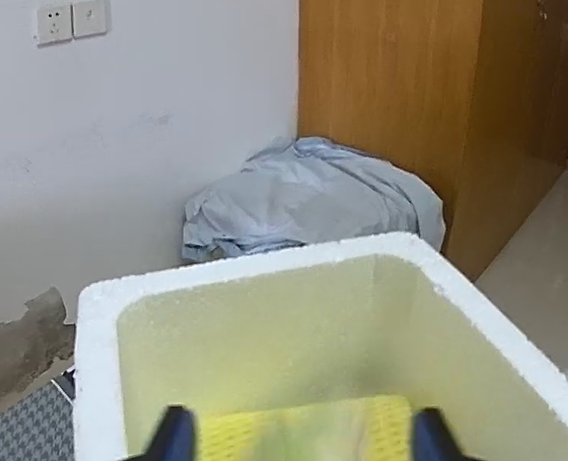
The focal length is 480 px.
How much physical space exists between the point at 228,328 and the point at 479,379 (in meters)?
0.118

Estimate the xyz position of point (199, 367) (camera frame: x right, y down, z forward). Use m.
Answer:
(-0.042, 0.067, 0.224)

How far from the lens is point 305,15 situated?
1.400 meters

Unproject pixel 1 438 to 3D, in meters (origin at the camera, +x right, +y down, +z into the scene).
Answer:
(-0.229, 0.157, 0.301)

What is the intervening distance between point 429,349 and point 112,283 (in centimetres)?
15.4

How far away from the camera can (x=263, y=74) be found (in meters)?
1.389

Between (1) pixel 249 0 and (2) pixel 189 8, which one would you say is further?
(1) pixel 249 0

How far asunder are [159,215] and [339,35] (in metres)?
0.753

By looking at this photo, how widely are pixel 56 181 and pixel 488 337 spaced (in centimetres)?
103.2

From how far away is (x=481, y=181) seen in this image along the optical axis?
144.6cm

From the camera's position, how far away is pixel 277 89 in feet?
4.805

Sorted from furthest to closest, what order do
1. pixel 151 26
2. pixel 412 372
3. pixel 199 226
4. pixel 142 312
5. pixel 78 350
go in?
pixel 199 226 → pixel 151 26 → pixel 412 372 → pixel 142 312 → pixel 78 350

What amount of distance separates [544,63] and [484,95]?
0.809 meters

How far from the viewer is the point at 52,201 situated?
3.289 feet

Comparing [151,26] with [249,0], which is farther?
[249,0]

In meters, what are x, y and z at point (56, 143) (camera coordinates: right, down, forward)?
(-0.510, -0.209, 0.968)

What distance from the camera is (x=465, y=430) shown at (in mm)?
187

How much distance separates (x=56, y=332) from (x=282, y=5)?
1.134 meters

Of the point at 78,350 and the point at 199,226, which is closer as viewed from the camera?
the point at 78,350

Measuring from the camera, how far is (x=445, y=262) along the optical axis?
0.223 meters

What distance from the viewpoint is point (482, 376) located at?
0.176 m

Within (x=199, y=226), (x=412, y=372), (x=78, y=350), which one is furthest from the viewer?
(x=199, y=226)

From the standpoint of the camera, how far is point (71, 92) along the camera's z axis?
955 mm
